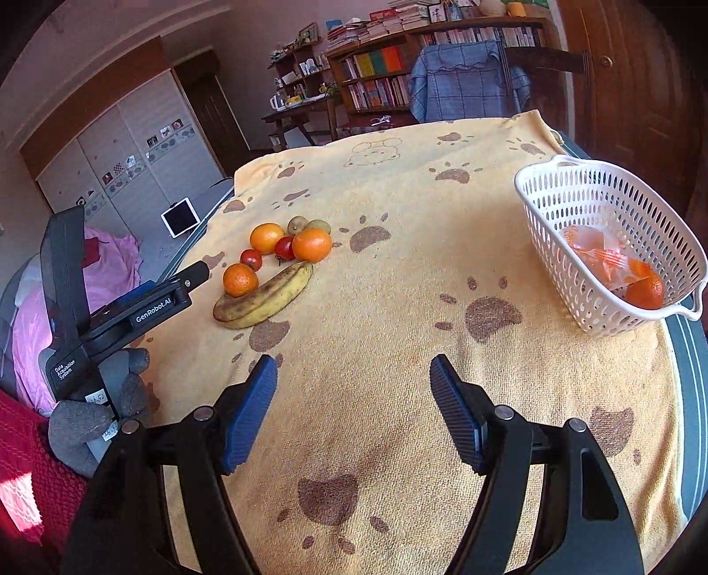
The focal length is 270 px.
After spinning the image a half circle, would the banana lie right or left of centre?
=> right
Panning which way, left or right, would be a mistake if you want the banana centred in the shot?
=> right
